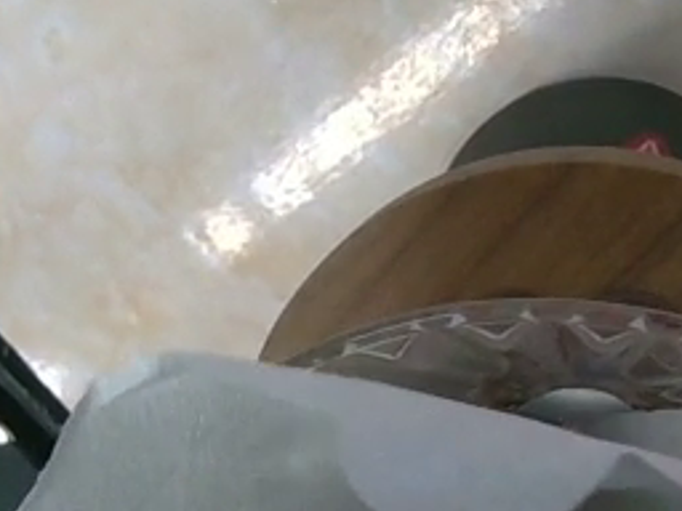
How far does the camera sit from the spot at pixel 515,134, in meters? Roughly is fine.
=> 0.26
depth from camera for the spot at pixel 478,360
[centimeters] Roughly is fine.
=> 12
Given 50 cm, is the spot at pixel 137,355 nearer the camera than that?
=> yes
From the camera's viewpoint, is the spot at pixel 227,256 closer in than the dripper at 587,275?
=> no
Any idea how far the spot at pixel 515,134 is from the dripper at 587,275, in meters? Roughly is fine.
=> 0.13
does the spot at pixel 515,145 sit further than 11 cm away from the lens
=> yes
